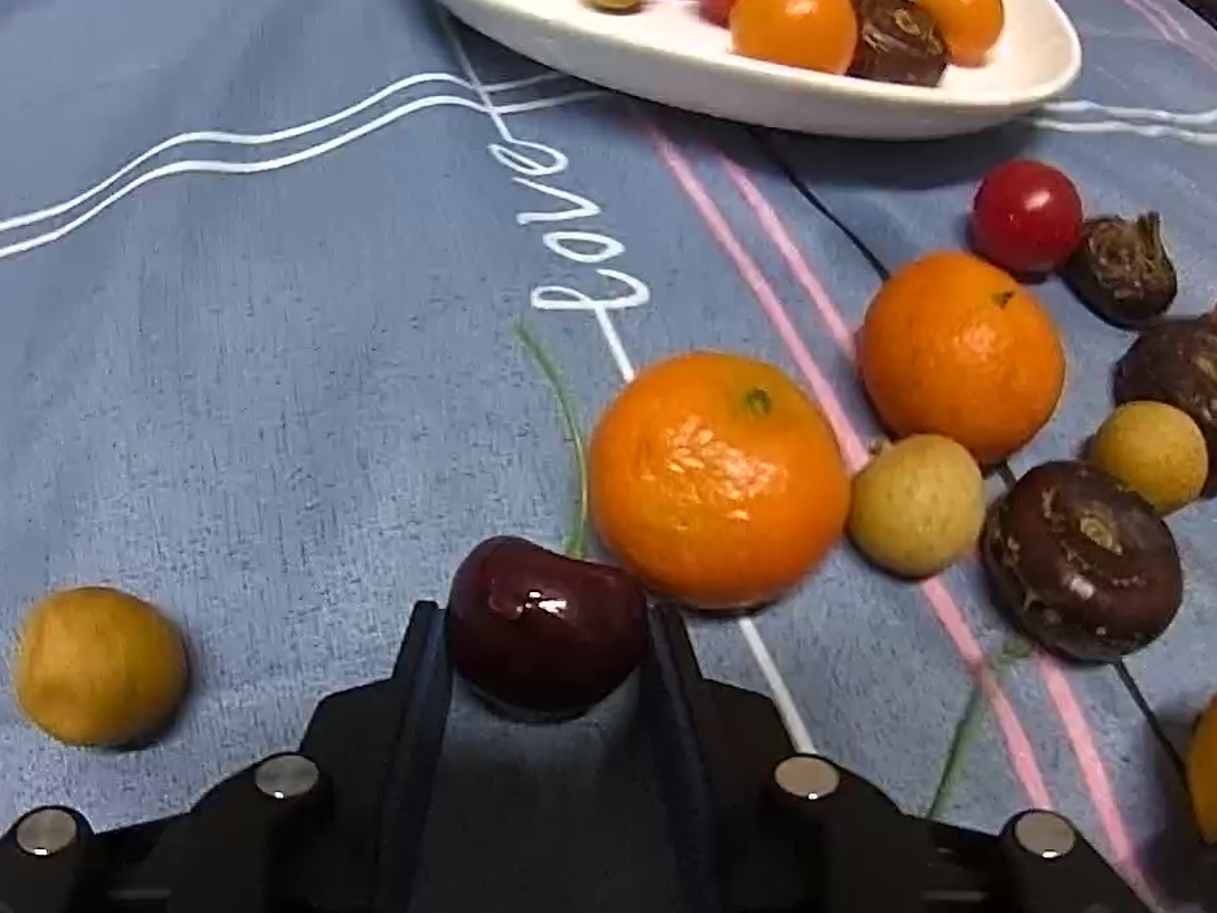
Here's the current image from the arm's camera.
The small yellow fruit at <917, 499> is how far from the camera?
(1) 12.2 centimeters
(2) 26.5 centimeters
1
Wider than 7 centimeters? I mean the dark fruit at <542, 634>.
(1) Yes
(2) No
2
